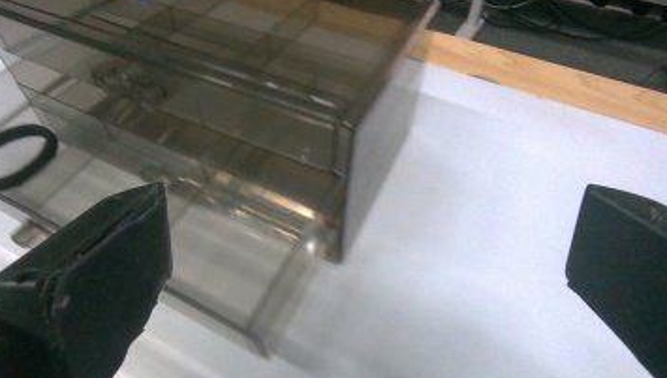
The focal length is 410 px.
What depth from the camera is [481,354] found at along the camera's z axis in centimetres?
21.1

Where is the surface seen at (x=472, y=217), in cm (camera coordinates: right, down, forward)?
(9.0, 1.8, 26.5)

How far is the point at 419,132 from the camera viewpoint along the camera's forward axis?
0.315m

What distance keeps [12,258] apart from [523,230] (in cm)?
30.9

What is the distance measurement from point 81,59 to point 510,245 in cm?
26.5

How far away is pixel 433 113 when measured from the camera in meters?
0.330

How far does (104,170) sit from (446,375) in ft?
0.824

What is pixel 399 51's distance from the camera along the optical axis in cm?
19.7

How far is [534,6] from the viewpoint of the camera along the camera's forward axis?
5.930ft

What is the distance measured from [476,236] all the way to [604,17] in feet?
6.634

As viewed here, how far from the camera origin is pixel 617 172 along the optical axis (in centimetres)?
29.6

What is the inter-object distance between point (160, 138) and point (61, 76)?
2.80 inches

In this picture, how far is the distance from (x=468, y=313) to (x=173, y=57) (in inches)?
7.91

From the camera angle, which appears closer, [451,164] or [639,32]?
[451,164]

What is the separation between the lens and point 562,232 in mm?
260

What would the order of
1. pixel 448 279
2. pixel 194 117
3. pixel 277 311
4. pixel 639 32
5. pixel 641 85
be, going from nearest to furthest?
pixel 277 311, pixel 194 117, pixel 448 279, pixel 641 85, pixel 639 32

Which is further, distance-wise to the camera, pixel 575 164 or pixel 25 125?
pixel 575 164

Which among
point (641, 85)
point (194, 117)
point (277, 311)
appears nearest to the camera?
point (277, 311)

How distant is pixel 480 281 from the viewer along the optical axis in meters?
0.237

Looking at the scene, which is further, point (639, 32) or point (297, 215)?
point (639, 32)

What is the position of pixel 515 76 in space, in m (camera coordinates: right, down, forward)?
(0.181, -0.112, 0.404)

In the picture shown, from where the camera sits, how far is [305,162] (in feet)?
0.610

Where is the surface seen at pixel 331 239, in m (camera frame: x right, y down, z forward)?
(-0.001, 0.027, 0.222)
